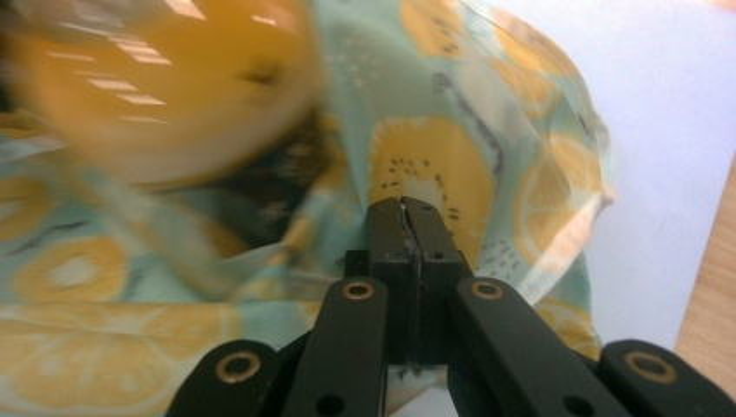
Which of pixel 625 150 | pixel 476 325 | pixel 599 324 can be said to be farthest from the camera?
pixel 625 150

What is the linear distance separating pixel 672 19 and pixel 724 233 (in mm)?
138

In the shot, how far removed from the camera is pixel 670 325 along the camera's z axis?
16.4cm

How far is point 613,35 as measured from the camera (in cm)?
23.3

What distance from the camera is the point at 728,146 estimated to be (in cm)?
19.9

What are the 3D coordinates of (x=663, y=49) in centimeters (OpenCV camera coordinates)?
(18.0, -9.7, 22.6)

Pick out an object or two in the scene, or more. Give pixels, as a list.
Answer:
- orange bottle (164,96)

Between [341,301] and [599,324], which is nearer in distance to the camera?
[341,301]

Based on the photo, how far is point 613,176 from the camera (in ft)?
0.63

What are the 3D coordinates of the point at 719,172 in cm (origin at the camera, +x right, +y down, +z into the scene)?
(18.3, -1.9, 19.4)

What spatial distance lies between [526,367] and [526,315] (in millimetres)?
14

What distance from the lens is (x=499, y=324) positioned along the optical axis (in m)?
0.06

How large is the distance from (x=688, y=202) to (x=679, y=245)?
0.03 meters

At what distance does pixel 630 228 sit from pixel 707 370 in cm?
6.9

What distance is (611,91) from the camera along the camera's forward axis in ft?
0.71

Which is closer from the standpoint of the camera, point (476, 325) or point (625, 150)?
point (476, 325)

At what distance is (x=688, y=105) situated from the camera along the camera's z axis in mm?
210

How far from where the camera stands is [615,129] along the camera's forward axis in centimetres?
20.6
